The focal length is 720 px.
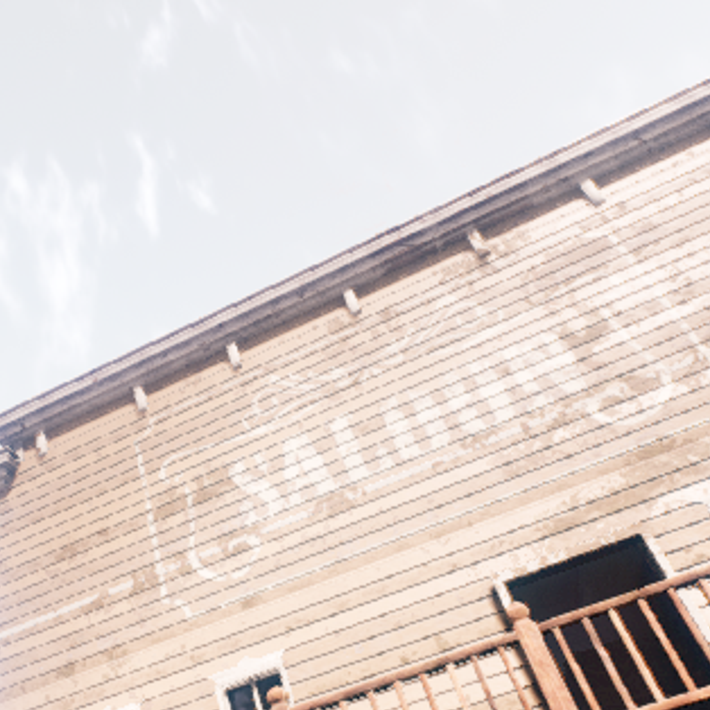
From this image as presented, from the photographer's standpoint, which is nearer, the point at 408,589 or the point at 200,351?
the point at 408,589

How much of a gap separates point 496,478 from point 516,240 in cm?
387

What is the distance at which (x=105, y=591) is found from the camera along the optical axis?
954 cm

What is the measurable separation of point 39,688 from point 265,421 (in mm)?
4983

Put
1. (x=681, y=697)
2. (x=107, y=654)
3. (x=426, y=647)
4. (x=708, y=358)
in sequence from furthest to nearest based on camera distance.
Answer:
(x=708, y=358) → (x=107, y=654) → (x=426, y=647) → (x=681, y=697)

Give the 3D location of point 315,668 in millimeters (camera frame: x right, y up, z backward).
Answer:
(-483, -3795, -8315)

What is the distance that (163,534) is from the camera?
390 inches

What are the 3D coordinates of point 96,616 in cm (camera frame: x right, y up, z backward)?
(-365, -369, -935)

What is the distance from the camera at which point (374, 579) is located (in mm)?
8830

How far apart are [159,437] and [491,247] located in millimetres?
5740

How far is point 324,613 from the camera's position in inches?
343

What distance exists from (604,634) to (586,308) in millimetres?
6675

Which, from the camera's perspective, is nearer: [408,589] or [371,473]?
[408,589]

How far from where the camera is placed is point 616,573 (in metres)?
11.0

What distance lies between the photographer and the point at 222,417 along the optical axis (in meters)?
10.9

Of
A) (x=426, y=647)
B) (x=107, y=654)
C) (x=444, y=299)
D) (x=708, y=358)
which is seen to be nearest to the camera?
(x=426, y=647)

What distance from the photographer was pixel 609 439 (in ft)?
30.5

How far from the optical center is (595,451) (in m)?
9.26

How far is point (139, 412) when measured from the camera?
37.3ft

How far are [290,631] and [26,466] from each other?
563 cm

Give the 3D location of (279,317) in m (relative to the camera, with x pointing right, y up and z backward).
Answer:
(-1.27, 0.53, -11.67)

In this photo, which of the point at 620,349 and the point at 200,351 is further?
the point at 200,351

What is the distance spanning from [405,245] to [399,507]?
4298 millimetres
